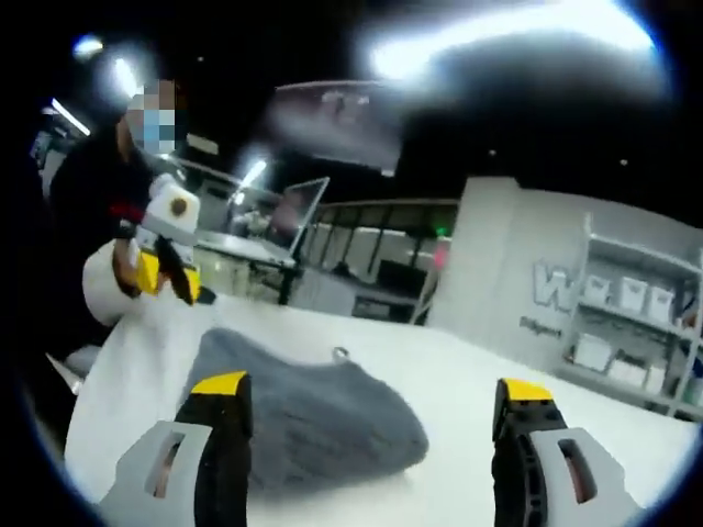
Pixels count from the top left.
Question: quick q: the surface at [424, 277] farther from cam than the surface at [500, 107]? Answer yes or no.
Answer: Yes.

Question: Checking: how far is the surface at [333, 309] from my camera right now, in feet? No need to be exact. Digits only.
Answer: 8

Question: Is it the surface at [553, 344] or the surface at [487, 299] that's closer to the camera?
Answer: surface at [553, 344]

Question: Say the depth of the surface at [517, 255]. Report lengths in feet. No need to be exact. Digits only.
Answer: 7

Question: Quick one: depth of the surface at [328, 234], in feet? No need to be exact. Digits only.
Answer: 19

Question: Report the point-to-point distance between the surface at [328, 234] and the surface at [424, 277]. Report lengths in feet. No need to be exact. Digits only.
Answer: 11

